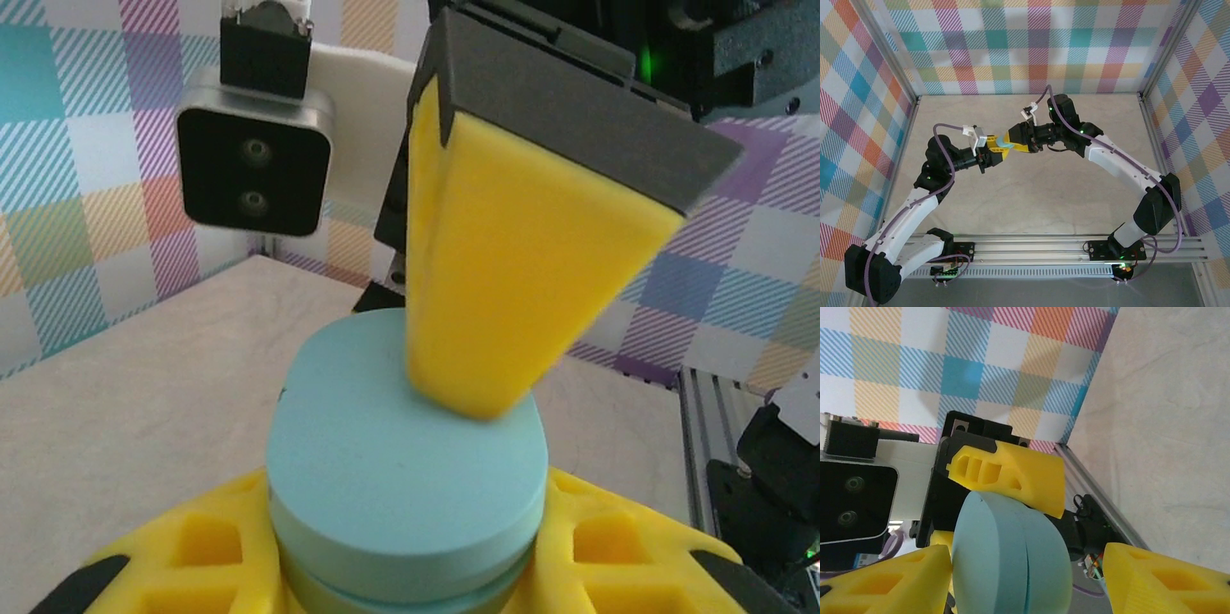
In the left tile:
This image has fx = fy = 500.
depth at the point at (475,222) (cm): 6.2
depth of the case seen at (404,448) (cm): 6.6
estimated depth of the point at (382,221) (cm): 15.3
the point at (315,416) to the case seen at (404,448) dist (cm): 1.4
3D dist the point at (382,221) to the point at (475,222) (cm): 9.3
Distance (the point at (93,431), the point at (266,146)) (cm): 47.8
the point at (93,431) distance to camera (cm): 49.5
